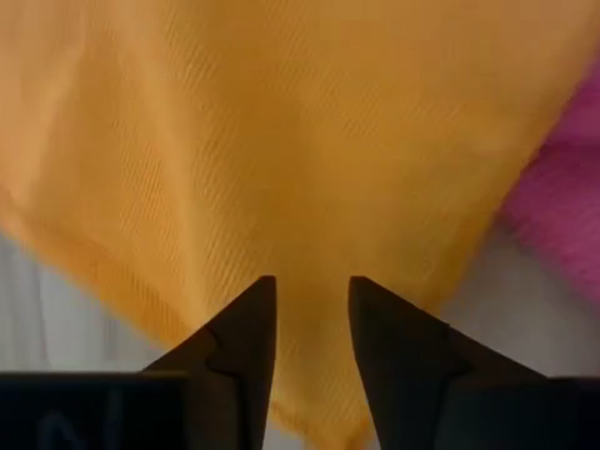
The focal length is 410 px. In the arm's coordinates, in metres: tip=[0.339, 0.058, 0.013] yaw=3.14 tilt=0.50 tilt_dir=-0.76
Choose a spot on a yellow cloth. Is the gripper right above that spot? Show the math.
Yellow cloth: at (203, 144)
Where the gripper would land: (335, 289)
Gap right in the image ≈ -0.042 m
Gap up in the image ≈ 0.046 m
Image right, in the arm's axes = (cos(yaw), sin(yaw)) = (cos(3.14), sin(3.14)) = (-1.000, 0.002)
Image up, in the arm's axes = (-sin(yaw), cos(yaw)) = (-0.002, -1.000)
Move = gap right × image right + gap up × image up = -0.042 × (-1.000, 0.002) + 0.046 × (-0.002, -1.000) = (0.042, -0.046) m
New position = tip + move = (0.339, 0.058) + (0.042, -0.046) = (0.381, 0.012) m
Length of the move = √(0.042² + (-0.046)²) = 0.062 m
Lined up (within 0.02 m)? 0.062 ≥ 0.02, so no
